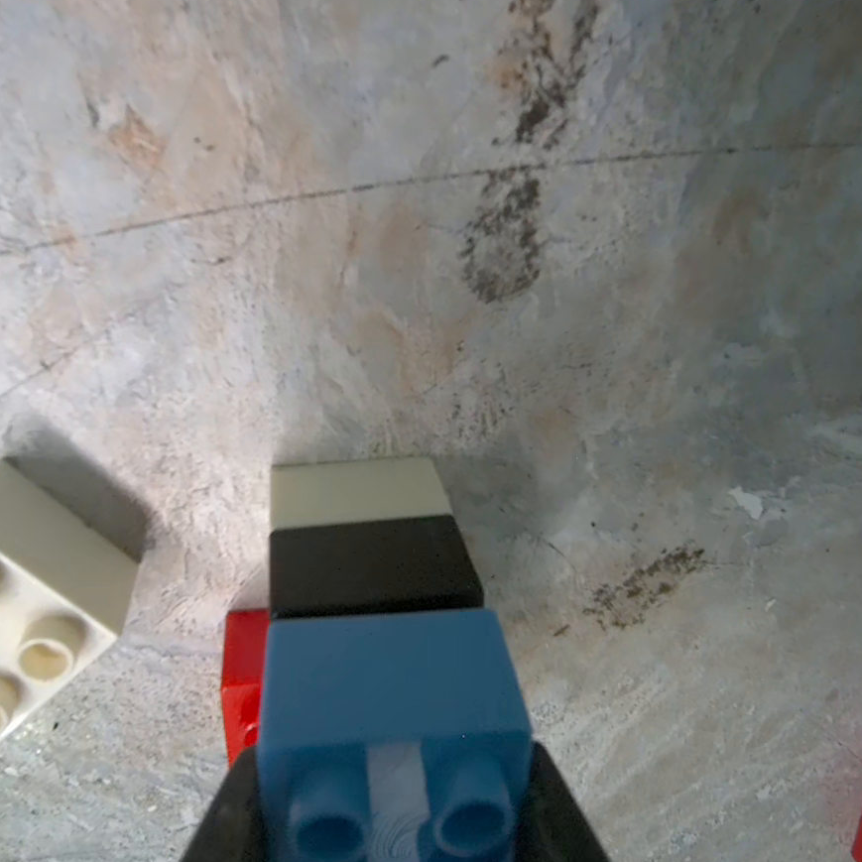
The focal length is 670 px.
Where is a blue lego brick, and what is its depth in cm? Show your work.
Location: (394, 725)
Edge pixels: (262, 805), (520, 805)
Span in the image = 520 - 262 = 258 px
True span ~ 3.1 cm
Depth = focal length * true span / span in the image = 670 * 3.1 / 258 = 8.1 cm
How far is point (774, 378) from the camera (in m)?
0.142
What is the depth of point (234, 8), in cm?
9.7
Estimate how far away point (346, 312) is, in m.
0.119
